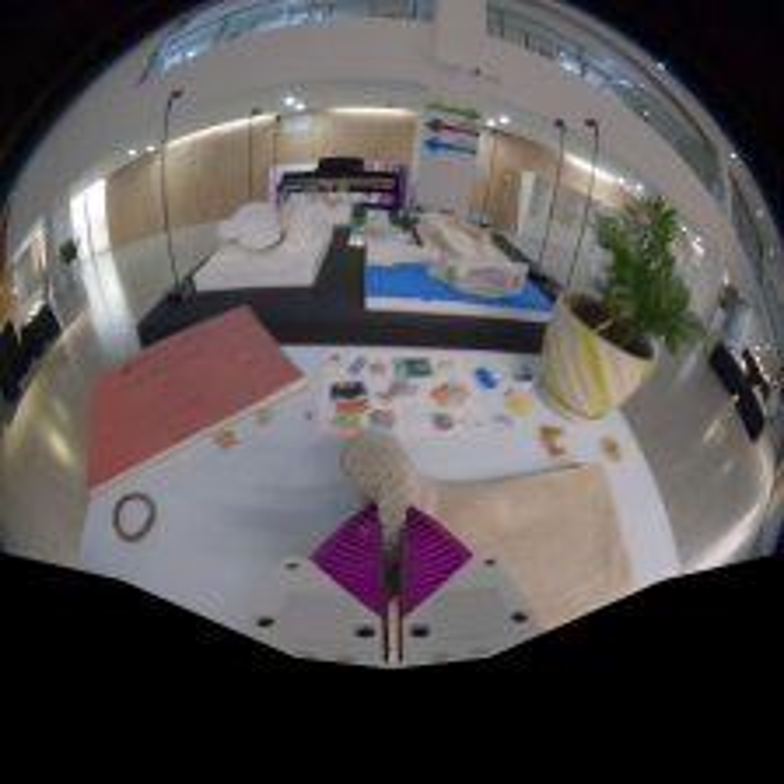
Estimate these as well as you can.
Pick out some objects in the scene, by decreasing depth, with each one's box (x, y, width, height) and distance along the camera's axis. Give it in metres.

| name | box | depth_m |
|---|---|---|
| potted green plant | [350, 203, 18, 25] | 0.969 |
| blue mattress | [364, 262, 189, 50] | 0.670 |
| white pillow | [238, 224, 42, 28] | 0.667 |
| white pillow | [217, 217, 25, 25] | 0.645 |
| black floor lamp | [161, 91, 31, 210] | 0.614 |
| sticker sheet | [318, 350, 172, 84] | 0.416 |
| red book | [88, 308, 220, 189] | 0.375 |
| potted green plant | [539, 192, 165, 228] | 0.311 |
| beige cloth | [343, 430, 291, 200] | 0.252 |

